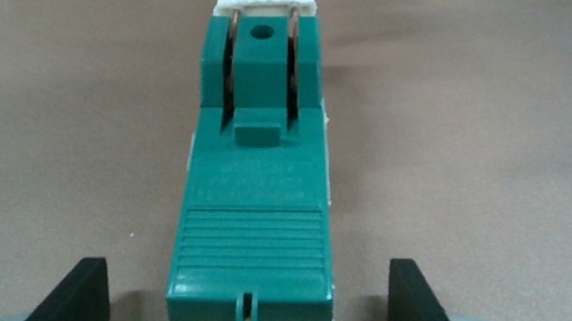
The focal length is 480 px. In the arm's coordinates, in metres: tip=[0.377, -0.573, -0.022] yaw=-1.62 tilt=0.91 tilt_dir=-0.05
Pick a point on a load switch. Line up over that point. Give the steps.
Load switch: at (256, 213)
Going straight down, the gripper lands at: (250, 288)
Error right in the picture ~ 0.004 m
Error up in the picture ~ 0.003 m
Picture right, in the arm's axes = (cos(yaw), sin(yaw)) = (cos(-1.62), sin(-1.62)) = (-0.049, -0.999)
Picture up, in the arm's axes = (-sin(yaw), cos(yaw)) = (0.999, -0.049)
Move = error right * picture right + error up * picture up = 0.004 * (-0.049, -0.999) + 0.003 * (0.999, -0.049) = (0.003, -0.004) m
New position = tip + move = (0.377, -0.573) + (0.003, -0.004) = (0.380, -0.577) m
Distance to move = sqrt(0.003**2 + (-0.004)**2) = 0.005 m
Already lined up (within 0.02 m)? 0.005 < 0.02, so yes
